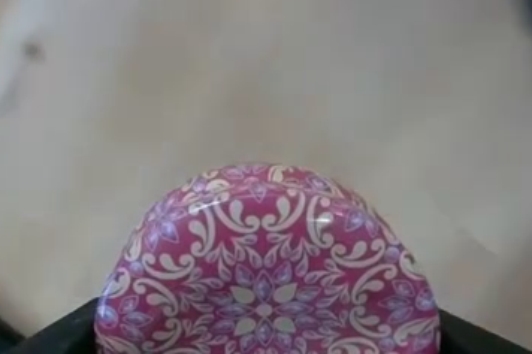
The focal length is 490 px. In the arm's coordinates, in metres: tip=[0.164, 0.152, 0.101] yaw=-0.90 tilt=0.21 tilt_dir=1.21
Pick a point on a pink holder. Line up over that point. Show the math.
Pink holder: pixel (268, 318)
Spot straight below the gripper: (258, 333)
Gap right in the image ~ 0.002 m
Gap up in the image ~ 0.011 m
Image right, in the arm's axes = (cos(yaw), sin(yaw)) = (cos(-0.90), sin(-0.90)) = (0.622, -0.783)
Image up, in the arm's axes = (-sin(yaw), cos(yaw)) = (0.783, 0.622)
Move = gap right * image right + gap up * image up = 0.002 * (0.622, -0.783) + 0.011 * (0.783, 0.622) = (0.010, 0.005) m
Goal = tip + move = (0.164, 0.152) + (0.010, 0.005) = (0.174, 0.157) m
Distance to move = sqrt(0.010**2 + 0.005**2) = 0.011 m
Lined up already (within 0.02 m)? 0.011 < 0.02, so yes
